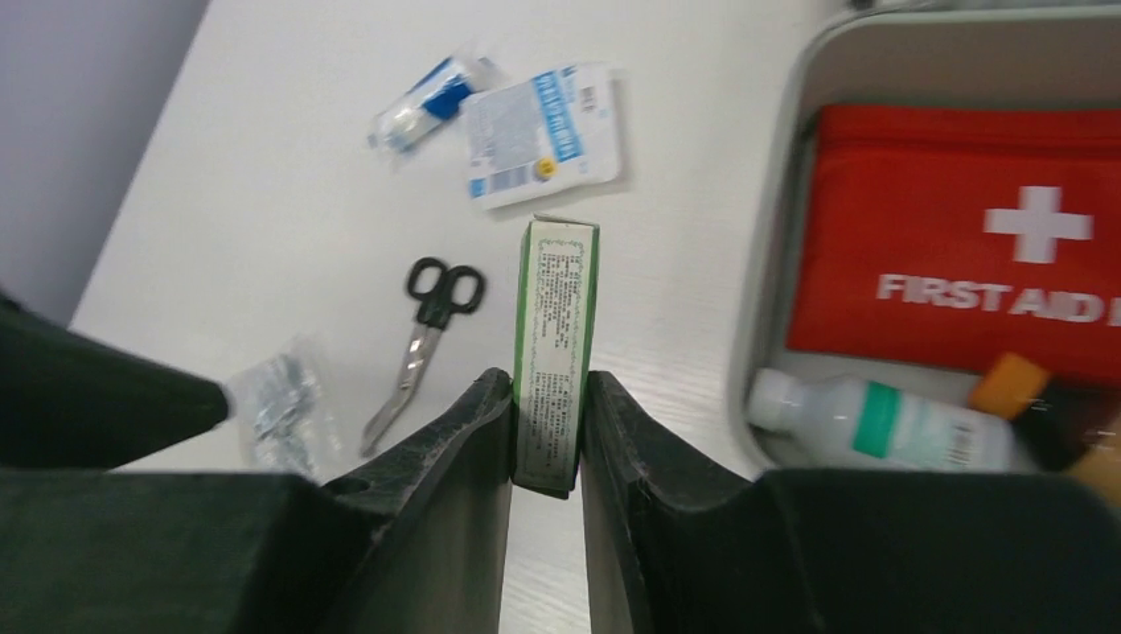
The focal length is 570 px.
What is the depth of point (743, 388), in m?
0.241
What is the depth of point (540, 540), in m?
0.330
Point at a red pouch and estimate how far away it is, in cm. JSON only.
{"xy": [963, 245], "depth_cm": 26.3}
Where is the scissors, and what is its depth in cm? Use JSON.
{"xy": [438, 309], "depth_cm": 39.2}
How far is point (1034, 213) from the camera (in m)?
0.255
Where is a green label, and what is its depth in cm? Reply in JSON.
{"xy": [881, 399], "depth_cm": 24.6}
